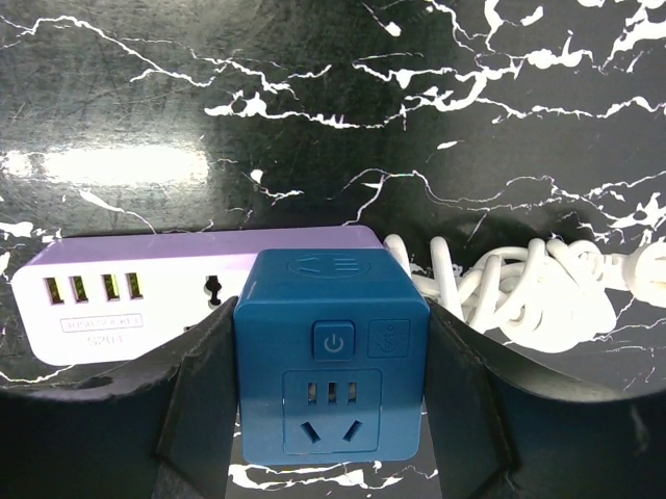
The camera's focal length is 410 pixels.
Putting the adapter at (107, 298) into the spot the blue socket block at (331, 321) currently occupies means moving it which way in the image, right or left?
Right.
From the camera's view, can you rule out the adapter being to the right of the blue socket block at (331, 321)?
Yes.
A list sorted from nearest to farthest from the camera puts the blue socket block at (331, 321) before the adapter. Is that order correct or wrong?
Correct.
